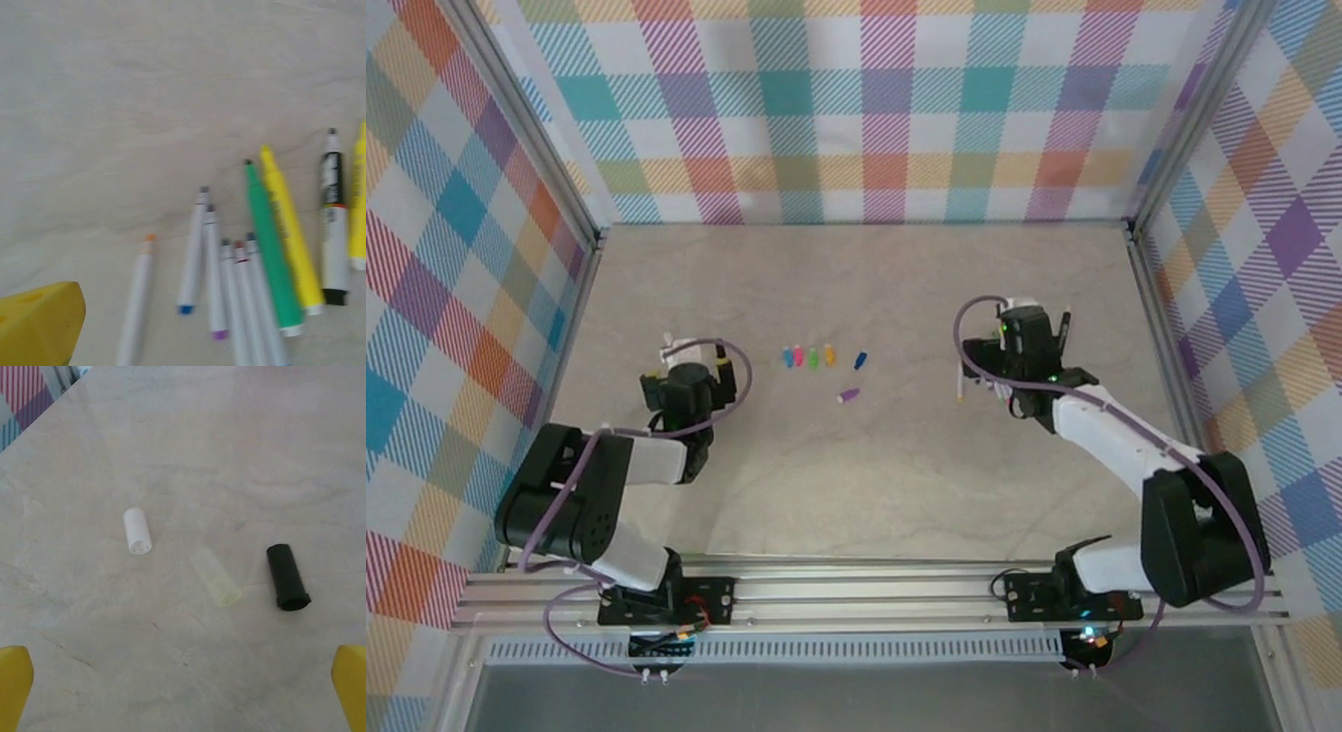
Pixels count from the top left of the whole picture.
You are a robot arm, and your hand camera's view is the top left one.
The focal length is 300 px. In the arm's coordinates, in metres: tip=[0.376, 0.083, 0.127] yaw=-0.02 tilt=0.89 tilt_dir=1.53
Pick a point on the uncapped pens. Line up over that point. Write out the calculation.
Uncapped pens: pixel (272, 244)
Spot straight below the gripper: (226, 309)
Gap right in the picture ≈ 0.030 m
Gap up in the picture ≈ 0.040 m
Picture right, in the arm's axes = (cos(yaw), sin(yaw)) = (cos(-0.02), sin(-0.02)) = (1.000, -0.020)
Picture up, in the arm's axes = (-sin(yaw), cos(yaw)) = (0.020, 1.000)
Move = gap right · picture right + gap up · picture up = 0.030 · (1.000, -0.020) + 0.040 · (0.020, 1.000) = (0.031, 0.039) m
New position = tip + move = (0.376, 0.083) + (0.031, 0.039) = (0.407, 0.122) m
Length of the move = √(0.031² + 0.039²) = 0.050 m
Already lined up (within 0.02 m)? 0.050 ≥ 0.02, so no
